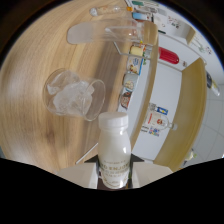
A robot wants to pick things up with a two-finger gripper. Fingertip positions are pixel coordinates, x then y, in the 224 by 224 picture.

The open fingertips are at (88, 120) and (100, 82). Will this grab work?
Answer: No

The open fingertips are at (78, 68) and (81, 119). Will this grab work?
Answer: Yes

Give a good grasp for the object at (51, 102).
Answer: [[70, 123], [85, 70]]

